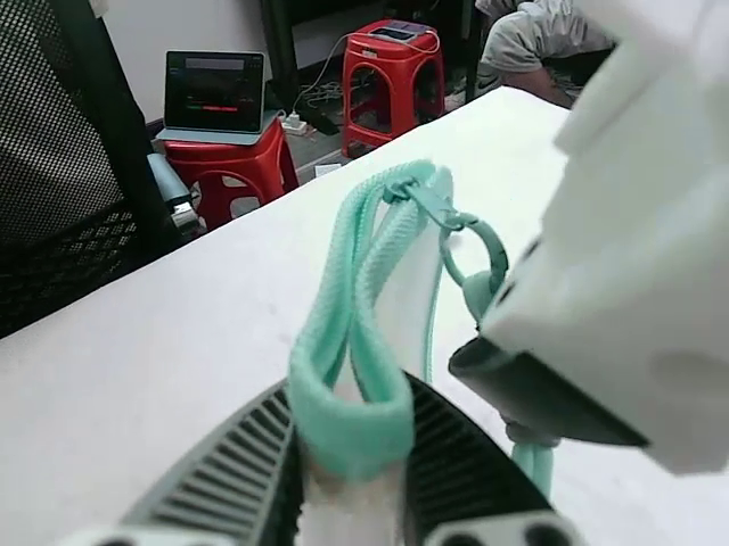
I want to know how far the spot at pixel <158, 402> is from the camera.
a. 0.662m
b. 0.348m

b

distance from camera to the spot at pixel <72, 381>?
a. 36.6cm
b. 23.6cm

a

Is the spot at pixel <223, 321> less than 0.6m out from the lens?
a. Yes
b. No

a

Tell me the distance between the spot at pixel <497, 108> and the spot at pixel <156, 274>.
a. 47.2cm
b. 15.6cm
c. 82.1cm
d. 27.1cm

a

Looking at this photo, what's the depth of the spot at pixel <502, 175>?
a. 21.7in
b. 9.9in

a

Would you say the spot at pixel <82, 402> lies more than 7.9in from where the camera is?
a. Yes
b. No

a

